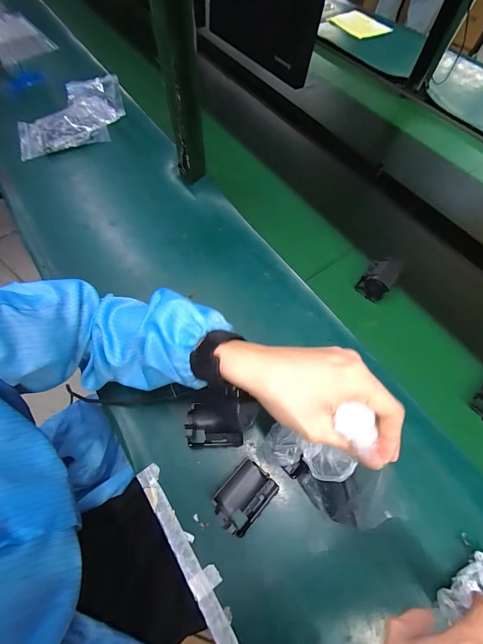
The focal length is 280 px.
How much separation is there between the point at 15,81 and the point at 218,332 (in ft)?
3.434

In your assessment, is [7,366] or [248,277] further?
[248,277]

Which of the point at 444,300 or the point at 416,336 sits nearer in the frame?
the point at 416,336

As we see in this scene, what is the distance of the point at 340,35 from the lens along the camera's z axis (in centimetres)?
92.3

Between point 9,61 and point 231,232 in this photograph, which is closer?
point 231,232

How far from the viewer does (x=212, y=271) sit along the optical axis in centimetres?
49.9

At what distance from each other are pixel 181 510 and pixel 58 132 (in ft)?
2.639

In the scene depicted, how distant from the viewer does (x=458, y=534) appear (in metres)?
0.331

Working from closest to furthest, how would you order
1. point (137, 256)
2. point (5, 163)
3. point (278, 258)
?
point (278, 258)
point (137, 256)
point (5, 163)

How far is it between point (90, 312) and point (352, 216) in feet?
1.871

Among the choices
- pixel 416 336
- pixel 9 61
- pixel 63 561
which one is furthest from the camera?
pixel 9 61

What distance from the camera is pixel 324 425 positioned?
0.719ft

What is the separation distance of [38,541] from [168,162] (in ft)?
2.196

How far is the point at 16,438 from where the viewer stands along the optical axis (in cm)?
27.0

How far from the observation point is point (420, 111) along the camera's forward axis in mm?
718

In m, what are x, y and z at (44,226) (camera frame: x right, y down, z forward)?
(-0.384, -0.187, 0.552)

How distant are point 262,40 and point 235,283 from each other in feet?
2.673

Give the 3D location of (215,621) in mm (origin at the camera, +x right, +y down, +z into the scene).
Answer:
(-28, 317, 299)

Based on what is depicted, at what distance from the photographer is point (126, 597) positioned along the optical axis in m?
0.375

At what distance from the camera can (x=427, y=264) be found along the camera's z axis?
555 millimetres

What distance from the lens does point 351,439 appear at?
21.7cm

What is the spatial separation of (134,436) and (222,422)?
0.122m

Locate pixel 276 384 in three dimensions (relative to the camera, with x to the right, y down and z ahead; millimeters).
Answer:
(28, 50, 228)
